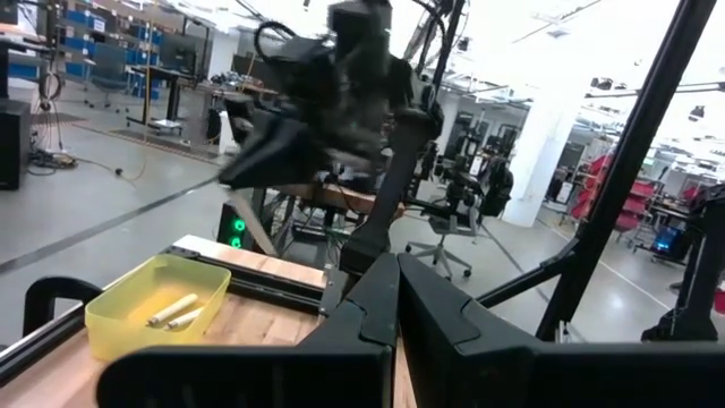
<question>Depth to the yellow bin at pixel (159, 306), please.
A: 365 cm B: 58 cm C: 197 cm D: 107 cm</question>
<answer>B</answer>
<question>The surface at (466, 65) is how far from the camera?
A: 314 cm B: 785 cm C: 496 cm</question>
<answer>C</answer>
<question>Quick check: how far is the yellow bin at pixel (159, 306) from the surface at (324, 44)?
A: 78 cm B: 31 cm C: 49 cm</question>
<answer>C</answer>
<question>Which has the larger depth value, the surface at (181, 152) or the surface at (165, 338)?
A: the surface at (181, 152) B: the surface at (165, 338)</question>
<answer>A</answer>
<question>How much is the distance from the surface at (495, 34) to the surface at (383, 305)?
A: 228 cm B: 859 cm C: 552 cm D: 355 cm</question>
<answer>C</answer>
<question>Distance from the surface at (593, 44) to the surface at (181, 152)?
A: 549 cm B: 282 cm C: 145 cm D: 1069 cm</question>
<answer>A</answer>
